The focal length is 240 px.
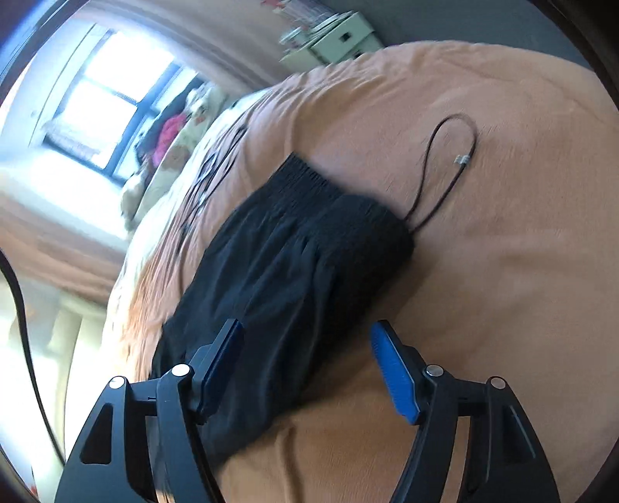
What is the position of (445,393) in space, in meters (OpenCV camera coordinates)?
(0.043, 0.042, 0.059)

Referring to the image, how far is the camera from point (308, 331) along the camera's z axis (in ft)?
0.447

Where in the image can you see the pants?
(294, 252)

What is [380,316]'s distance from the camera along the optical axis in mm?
143

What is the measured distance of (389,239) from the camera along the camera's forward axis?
0.134m

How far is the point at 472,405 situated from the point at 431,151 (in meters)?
0.176

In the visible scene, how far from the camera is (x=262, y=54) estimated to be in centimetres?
103.6

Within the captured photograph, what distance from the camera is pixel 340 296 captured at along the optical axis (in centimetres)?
13.4

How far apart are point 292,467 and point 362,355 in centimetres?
10.0

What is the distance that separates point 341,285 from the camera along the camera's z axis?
134 millimetres

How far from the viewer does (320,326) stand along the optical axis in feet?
0.438

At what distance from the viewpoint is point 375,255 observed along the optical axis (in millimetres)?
133

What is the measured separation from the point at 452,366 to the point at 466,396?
0.049 m

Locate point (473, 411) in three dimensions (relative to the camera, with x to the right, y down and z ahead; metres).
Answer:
(0.056, 0.051, 0.056)
